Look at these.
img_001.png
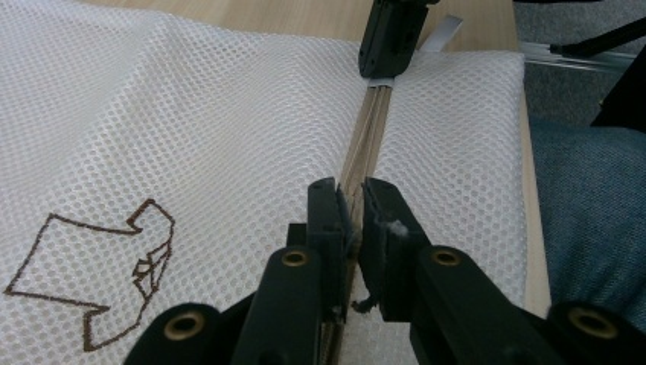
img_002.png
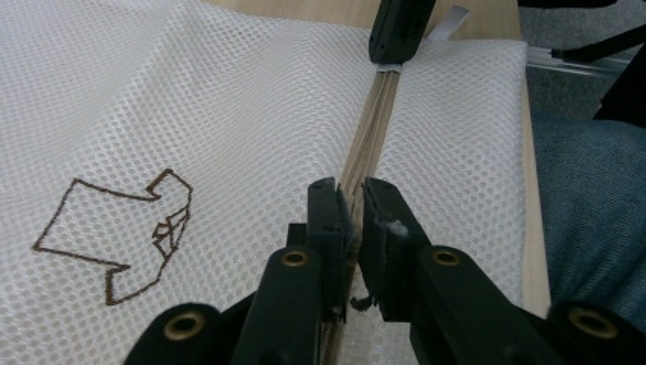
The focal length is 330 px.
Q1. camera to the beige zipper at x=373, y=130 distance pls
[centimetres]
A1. I'd say 17.2 cm.

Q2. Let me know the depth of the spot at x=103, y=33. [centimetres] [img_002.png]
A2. Looks like 20.9 cm.

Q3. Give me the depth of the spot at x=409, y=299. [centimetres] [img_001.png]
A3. Estimated at 7.7 cm.

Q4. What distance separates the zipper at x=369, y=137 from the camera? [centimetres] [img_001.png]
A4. Depth: 16.7 cm.

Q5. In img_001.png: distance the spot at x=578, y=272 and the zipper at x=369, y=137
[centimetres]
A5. That's roughly 15.0 cm.

